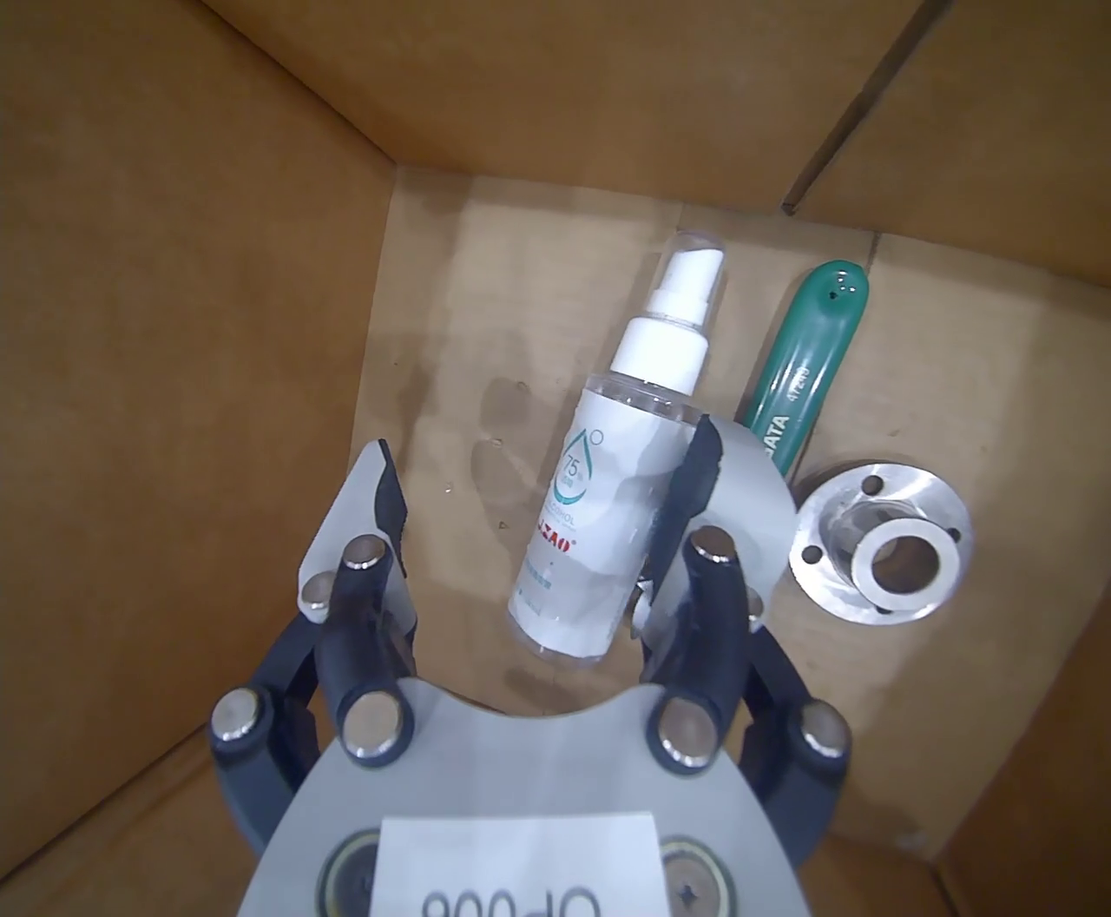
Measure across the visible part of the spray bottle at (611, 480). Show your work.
True size ≈ 14.3 cm
Edges: (544, 656), (705, 236)
Size in the image = √((705 - 544)² + (656 - 236)²) = 450 px
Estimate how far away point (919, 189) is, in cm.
10.0
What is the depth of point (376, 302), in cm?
17.7
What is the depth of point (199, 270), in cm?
11.2
